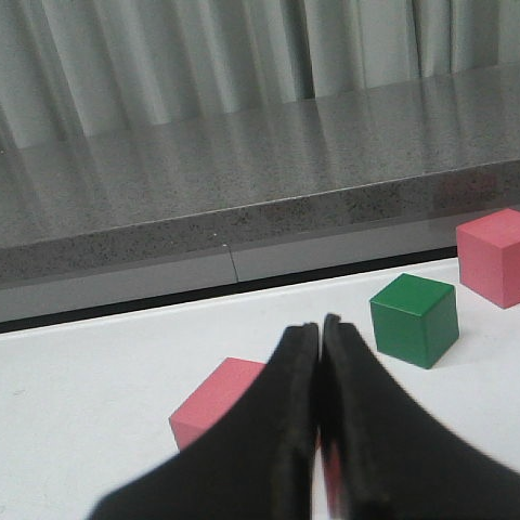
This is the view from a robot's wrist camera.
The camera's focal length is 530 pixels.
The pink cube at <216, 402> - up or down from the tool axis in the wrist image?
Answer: Down.
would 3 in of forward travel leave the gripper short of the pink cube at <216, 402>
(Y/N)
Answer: Y.
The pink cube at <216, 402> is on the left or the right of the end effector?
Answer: Left.
